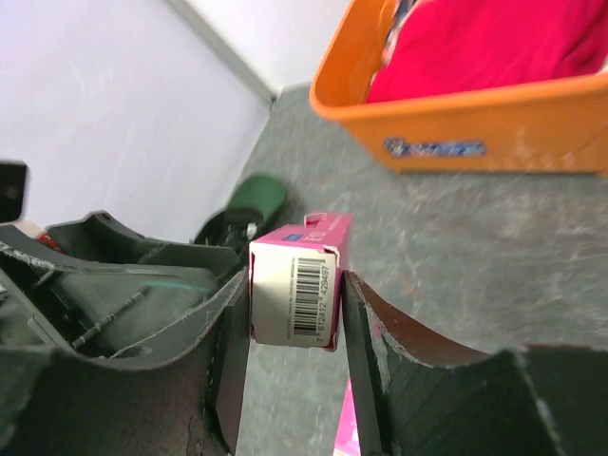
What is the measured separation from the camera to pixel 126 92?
0.723m

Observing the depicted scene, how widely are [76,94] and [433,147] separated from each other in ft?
2.052

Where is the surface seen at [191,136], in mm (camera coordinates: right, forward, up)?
(-248, 829, 207)

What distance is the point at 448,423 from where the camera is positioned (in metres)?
0.050

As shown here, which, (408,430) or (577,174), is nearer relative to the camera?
(408,430)

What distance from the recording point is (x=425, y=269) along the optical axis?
1.519 feet

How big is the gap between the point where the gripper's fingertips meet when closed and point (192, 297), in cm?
8.5

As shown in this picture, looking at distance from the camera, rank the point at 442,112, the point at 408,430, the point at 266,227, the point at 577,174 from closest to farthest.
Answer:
the point at 408,430 → the point at 442,112 → the point at 577,174 → the point at 266,227

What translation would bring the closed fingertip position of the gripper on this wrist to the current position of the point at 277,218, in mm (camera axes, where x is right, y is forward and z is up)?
(-42, 534, 39)

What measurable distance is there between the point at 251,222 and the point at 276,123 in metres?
0.269

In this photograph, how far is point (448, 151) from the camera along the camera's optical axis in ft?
1.409

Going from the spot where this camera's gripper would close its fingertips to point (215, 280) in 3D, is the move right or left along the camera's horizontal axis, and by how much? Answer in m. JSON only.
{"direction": "left", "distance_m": 0.049}

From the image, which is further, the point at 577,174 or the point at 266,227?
the point at 266,227

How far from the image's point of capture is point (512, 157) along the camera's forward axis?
1.297ft

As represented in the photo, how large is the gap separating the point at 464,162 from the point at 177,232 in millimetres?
617

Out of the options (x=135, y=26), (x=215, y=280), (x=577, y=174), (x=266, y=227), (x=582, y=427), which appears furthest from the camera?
(x=135, y=26)

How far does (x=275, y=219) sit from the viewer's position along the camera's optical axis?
0.662 meters

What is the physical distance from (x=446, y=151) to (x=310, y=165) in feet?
1.015

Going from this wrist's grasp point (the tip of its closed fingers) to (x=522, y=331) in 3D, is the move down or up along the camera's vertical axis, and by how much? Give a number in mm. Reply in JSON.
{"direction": "down", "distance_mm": 82}

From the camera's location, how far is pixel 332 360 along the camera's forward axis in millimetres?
484

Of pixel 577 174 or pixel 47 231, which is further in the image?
pixel 577 174

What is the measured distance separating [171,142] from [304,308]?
29.71 inches

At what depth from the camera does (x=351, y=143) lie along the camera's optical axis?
65.5 centimetres

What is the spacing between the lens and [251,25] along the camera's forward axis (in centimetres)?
75.6

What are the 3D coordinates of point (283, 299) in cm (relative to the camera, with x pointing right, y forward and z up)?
(-0.7, 13.3, -2.5)

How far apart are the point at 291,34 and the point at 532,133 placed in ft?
1.800

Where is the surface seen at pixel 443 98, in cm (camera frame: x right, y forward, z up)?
(13.3, 34.8, 12.3)
